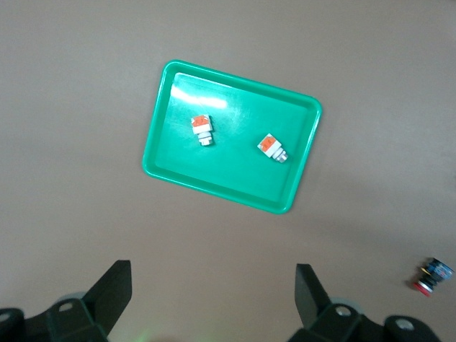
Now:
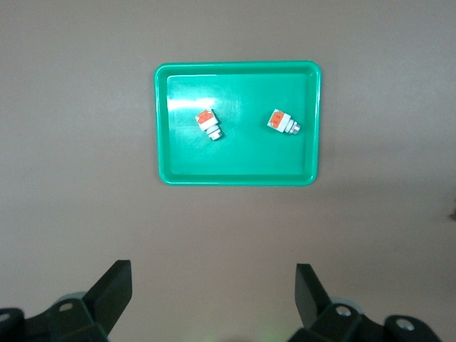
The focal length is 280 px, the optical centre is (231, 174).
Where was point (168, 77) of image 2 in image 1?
[177, 73]
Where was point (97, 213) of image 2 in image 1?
[73, 181]
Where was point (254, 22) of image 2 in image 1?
[273, 45]
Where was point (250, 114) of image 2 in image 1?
[244, 131]
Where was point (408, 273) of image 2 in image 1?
hidden
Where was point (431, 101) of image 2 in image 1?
[417, 169]
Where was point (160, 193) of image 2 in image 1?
[138, 180]
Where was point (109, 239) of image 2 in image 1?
[77, 210]
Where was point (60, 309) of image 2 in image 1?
on the gripper
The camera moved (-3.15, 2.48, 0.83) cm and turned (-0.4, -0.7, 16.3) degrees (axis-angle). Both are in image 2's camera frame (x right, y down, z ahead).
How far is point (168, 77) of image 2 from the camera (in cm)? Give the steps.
In image 1: (177, 73)
Lens distortion: small
Corrected for the turn = (177, 73) rotated by (0.4, 0.7, -16.3) degrees = (154, 90)
Shift in x = 154 − 168 = -14 px
Pixels from centre = 154 − 231 = -77 px
Depth = (focal length × move right − pixels from centre × move ahead) ÷ shift = (280 × (-3.15) − (-77) × 0.83) ÷ (-14) = (-882 − (-63.91)) ÷ (-14) = -818.09 ÷ (-14) = 58.4 cm
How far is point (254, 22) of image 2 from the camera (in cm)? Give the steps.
In image 1: (273, 45)
Lens distortion: small
Corrected for the turn = (273, 45) rotated by (0.4, 0.7, -16.3) degrees = (238, 35)
Shift in x = 238 − 254 = -16 px
Pixels from centre = 238 − 231 = 7 px
Depth = (focal length × move right − pixels from centre × move ahead) ÷ shift = (280 × (-3.15) − 7 × 0.83) ÷ (-16) = (-882 − 5.81) ÷ (-16) = -887.81 ÷ (-16) = 55.5 cm
